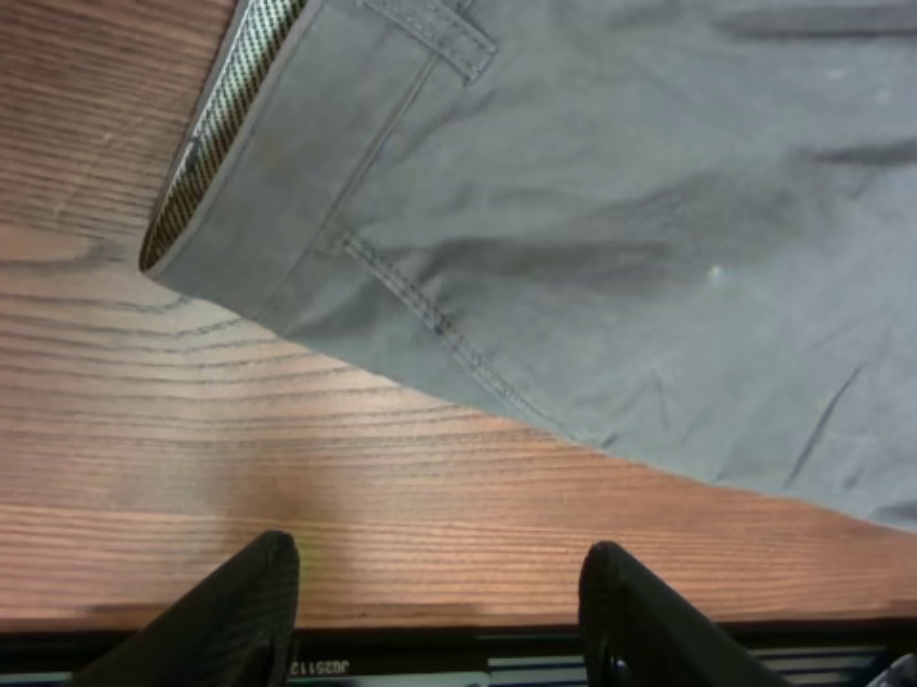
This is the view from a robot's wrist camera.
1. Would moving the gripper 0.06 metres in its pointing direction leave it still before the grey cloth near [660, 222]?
Yep.
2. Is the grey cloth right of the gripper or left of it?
The grey cloth lies to the gripper's right.
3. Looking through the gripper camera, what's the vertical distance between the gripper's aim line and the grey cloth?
In the gripper frame, the grey cloth's up/down displacement from the approach line is 0.014 metres up.
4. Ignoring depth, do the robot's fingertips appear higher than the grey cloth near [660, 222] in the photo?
Nope.
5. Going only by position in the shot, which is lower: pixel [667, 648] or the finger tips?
In the shot, pixel [667, 648] appears lower than the finger tips.
